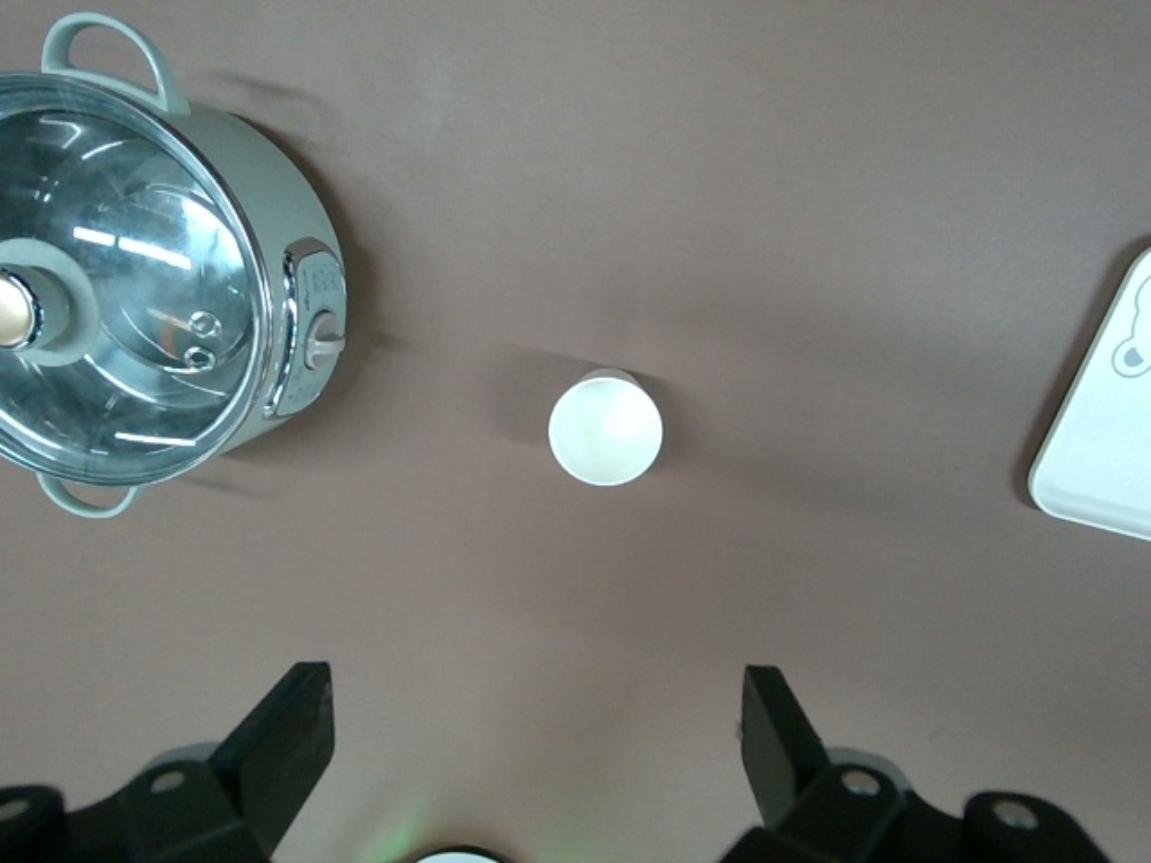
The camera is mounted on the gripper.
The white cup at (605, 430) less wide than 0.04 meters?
No
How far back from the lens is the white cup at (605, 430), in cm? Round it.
48 centimeters
